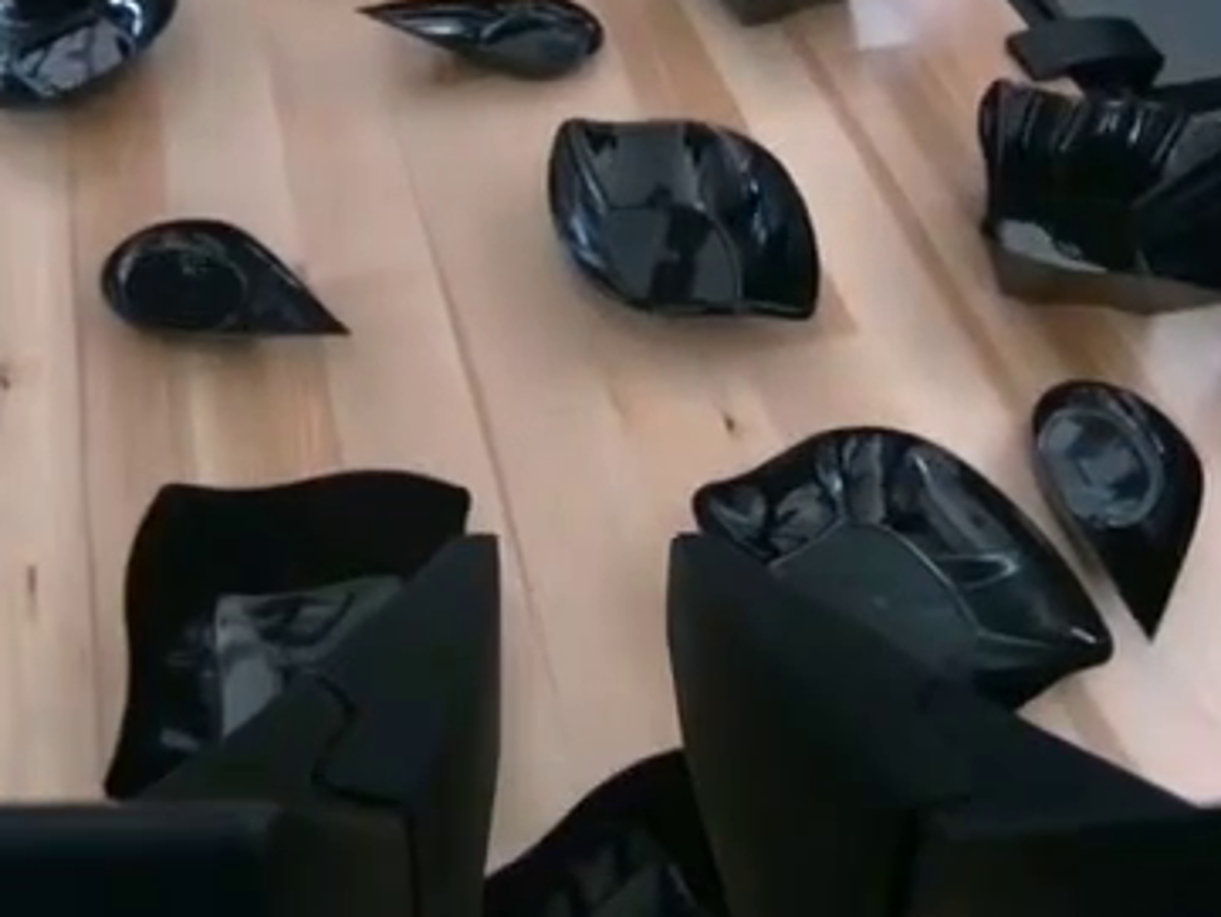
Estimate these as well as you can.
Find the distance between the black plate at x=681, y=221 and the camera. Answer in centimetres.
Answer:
36.2 cm
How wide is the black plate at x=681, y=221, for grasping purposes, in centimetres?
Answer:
8.5 cm
